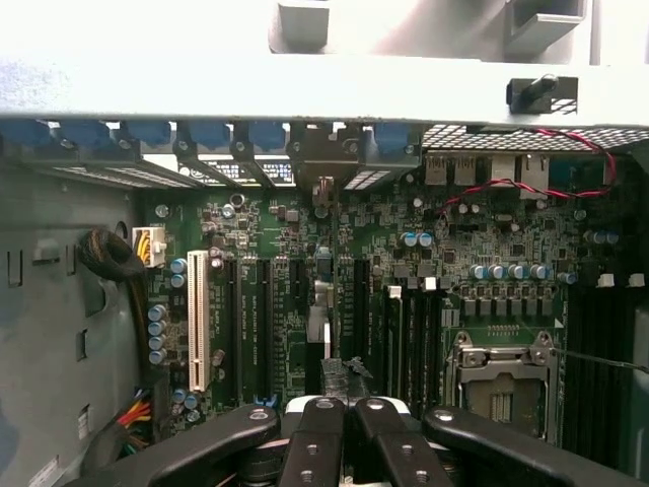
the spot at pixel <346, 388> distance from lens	5.4 in
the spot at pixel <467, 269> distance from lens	10.2 in
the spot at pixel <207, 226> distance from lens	9.5 in
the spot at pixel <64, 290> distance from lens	7.1 in
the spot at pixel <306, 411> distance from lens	4.2 in
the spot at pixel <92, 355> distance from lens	8.0 in
